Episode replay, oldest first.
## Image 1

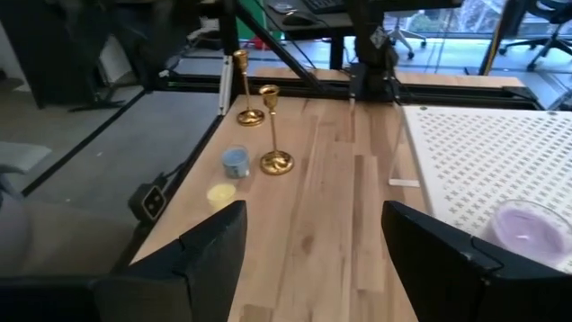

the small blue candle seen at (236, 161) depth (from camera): 0.54 m
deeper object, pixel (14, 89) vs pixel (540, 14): Pixel (14, 89)
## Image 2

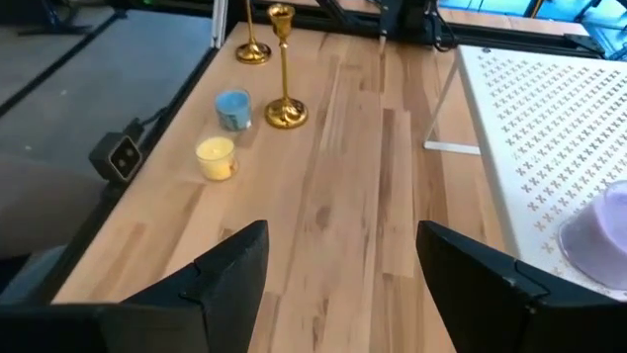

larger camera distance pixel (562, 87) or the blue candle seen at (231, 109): The blue candle seen at (231, 109)
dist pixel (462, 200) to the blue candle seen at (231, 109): 0.34 m
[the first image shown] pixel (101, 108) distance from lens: 2.63 m
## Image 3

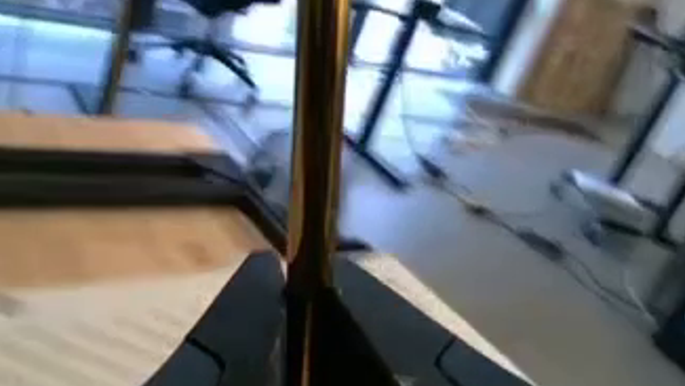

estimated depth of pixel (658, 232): 3.46 m
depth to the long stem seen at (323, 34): 0.08 m
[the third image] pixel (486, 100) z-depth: 5.27 m
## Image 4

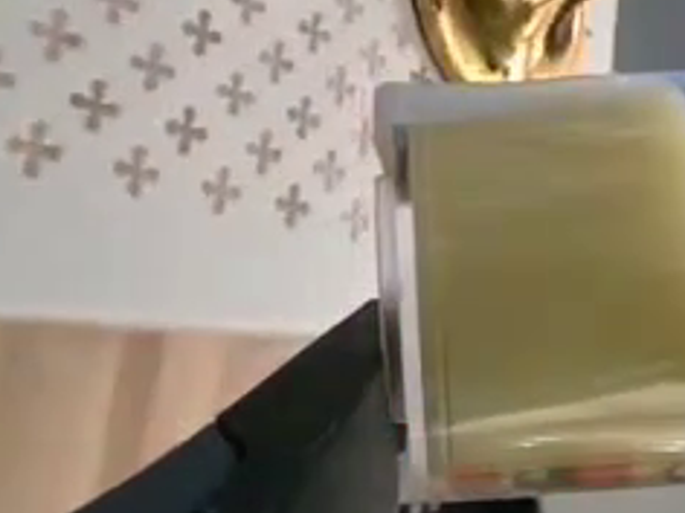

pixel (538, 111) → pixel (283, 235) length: 0.08 m
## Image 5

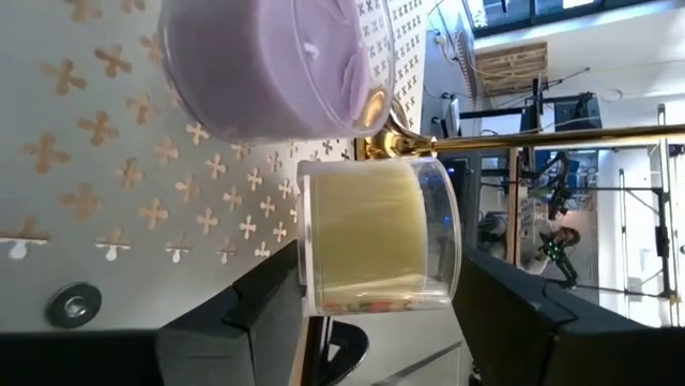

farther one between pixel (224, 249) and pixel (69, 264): Pixel (224, 249)
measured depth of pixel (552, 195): 2.90 m
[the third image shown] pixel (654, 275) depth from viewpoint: 3.25 m
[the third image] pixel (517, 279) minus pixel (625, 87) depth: -2.99 m
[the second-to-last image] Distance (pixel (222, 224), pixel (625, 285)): 0.08 m
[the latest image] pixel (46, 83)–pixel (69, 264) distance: 0.04 m
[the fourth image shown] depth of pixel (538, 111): 0.10 m
